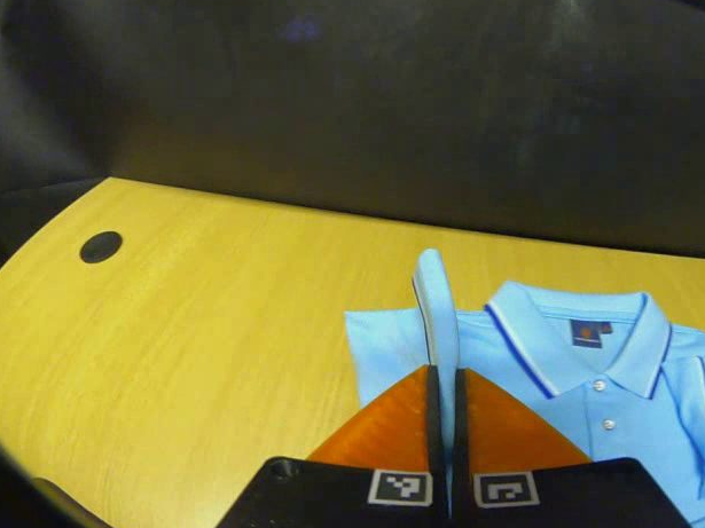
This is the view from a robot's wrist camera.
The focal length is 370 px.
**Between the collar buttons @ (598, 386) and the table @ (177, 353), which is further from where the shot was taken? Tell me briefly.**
That would be the table.

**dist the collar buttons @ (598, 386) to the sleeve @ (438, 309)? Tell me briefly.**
Roughly 14.3 cm in a straight line.

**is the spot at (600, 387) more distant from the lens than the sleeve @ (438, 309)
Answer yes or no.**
Yes

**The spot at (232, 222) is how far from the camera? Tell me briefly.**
Its depth is about 34.2 cm.

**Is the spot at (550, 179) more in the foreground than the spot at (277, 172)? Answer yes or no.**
Yes

